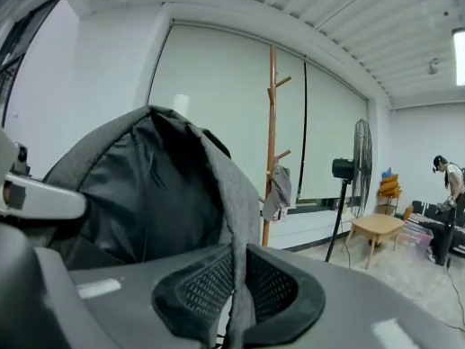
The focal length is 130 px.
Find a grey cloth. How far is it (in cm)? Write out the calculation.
Location: (278, 200)
Opposite edges: (272, 218), (287, 169)
Span in the image = sqrt((287 - 272)^2 + (218 - 169)^2) = 51 px
Physical span: about 25.2 cm
Depth = focal length * physical span / span in the image = 130 * 25.2 / 51 = 64.2 cm
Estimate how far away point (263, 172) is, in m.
1.439
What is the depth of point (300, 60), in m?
1.420
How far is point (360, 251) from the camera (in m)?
1.539
